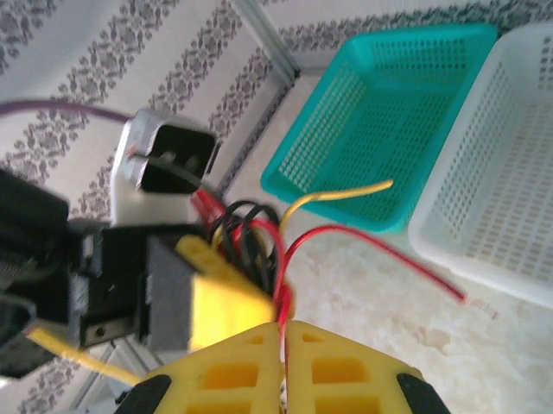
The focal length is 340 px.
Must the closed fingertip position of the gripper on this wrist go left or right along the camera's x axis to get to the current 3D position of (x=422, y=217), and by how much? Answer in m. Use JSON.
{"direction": "right", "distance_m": 0.173}

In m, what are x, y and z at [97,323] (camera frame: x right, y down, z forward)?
(-0.094, 0.059, 0.176)

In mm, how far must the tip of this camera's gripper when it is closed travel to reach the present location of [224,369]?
25

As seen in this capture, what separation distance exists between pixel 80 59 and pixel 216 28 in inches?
11.59

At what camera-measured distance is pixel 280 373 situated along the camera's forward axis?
6.5cm

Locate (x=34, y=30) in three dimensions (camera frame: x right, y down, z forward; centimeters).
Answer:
(-38.1, -28.5, 53.1)

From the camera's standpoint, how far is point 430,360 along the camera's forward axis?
42.1cm

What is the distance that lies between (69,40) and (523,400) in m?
0.81

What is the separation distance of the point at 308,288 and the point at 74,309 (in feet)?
1.39

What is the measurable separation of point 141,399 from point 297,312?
517 millimetres

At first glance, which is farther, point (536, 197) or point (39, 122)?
point (39, 122)

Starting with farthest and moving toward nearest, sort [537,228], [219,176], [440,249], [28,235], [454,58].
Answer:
[219,176] → [454,58] → [537,228] → [440,249] → [28,235]

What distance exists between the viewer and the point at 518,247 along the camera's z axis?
1.376 feet

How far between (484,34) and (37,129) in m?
0.71

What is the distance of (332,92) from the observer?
630 mm

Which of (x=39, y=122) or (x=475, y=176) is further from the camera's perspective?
(x=39, y=122)

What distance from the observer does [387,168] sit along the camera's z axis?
578 mm

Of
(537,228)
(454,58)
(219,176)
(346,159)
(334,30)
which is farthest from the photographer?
(219,176)

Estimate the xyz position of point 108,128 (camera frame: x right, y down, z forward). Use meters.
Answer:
(-0.322, -0.157, 0.647)

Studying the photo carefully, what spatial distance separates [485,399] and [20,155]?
2.470 feet

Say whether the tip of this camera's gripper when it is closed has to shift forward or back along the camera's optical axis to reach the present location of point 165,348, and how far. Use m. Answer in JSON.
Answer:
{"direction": "forward", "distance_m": 0.073}

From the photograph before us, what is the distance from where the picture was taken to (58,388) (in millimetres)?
713

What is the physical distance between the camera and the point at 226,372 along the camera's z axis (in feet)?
0.23

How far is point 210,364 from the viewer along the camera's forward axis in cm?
6.9

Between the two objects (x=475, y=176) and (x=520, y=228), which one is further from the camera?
(x=475, y=176)

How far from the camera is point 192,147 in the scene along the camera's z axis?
0.610 feet

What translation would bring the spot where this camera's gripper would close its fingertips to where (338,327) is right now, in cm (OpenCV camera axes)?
(9.1, 13.9, 41.2)
